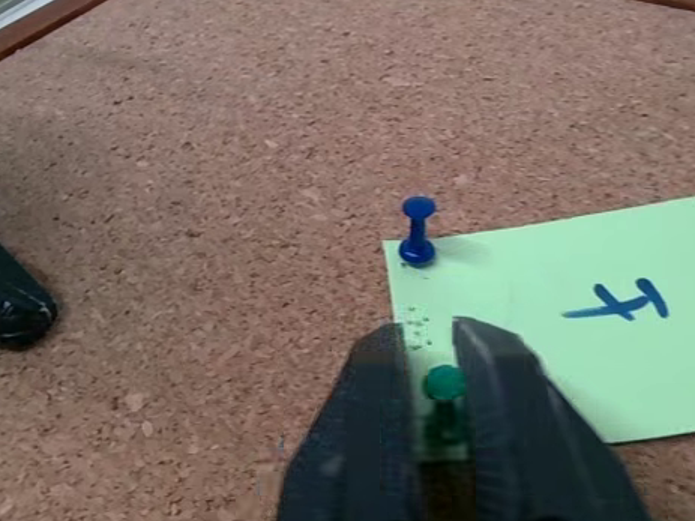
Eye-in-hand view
Query: What is the distance between the camera and the point at (439, 174)?
Result: Roughly 14.1 cm
Query: I need the actual distance from the point at (227, 78) to the point at (355, 9), not the on-screen one.
Result: Roughly 5.2 cm
Query: Guess how far the point at (182, 98) is from the lens.
Result: Roughly 18.2 cm
Query: Check which of the point at (287, 140) and the point at (227, 78) is farther from the camera.
Result: The point at (227, 78)
